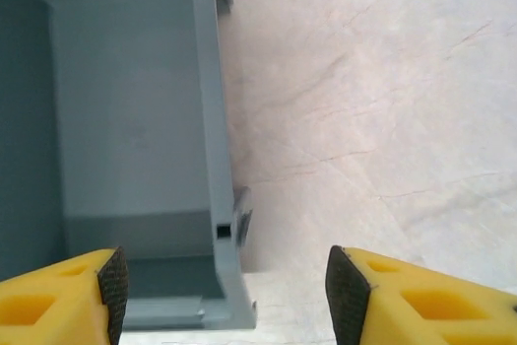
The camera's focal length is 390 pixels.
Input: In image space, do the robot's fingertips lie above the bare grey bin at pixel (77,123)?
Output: No.
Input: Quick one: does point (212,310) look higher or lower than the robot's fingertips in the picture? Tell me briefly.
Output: In the picture, point (212,310) appears lower than the robot's fingertips.
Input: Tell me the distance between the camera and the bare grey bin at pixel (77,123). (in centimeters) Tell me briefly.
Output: The bare grey bin sits 29.6 cm from the camera.
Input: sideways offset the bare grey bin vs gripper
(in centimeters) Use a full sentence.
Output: Measured sideways from the fingers, the position of the bare grey bin is 11.2 cm left.
